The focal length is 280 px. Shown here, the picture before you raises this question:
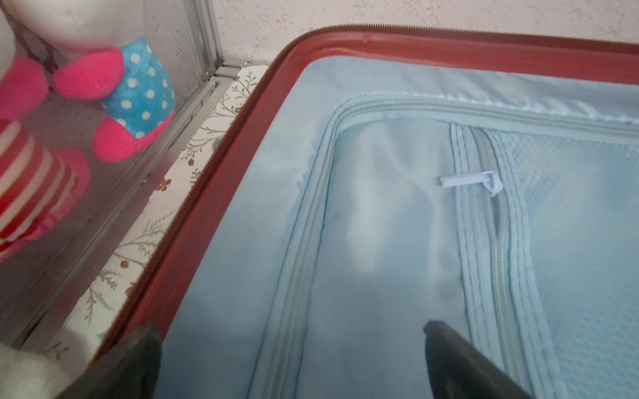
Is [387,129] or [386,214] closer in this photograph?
[386,214]

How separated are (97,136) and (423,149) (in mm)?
256

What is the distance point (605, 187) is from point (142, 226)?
1.040 feet

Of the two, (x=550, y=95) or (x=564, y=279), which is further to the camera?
(x=550, y=95)

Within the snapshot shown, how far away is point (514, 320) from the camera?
4.88 inches

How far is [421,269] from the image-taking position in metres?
0.138

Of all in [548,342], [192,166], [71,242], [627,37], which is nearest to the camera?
[548,342]

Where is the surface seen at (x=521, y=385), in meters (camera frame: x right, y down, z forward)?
(0.075, 0.064, 0.115)

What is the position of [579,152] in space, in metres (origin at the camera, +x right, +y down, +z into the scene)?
(0.136, -0.024, 0.156)

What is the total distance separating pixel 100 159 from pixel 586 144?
1.124ft

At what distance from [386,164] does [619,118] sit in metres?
0.123

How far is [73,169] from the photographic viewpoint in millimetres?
184

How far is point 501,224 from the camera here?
141 mm

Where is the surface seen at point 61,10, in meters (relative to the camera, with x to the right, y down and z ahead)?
(-0.156, -0.108, 0.151)

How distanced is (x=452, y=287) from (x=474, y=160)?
6.6cm

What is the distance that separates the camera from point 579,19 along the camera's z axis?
1.069 ft

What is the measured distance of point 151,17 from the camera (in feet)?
1.003

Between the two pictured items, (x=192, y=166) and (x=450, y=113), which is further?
(x=192, y=166)

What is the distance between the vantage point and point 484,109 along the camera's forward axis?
16.6cm

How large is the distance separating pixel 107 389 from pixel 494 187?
0.170 meters

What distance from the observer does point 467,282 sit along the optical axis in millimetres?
132

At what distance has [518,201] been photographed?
0.145 m

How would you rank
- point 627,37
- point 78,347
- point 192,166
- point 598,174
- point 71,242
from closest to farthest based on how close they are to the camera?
1. point 598,174
2. point 78,347
3. point 71,242
4. point 192,166
5. point 627,37
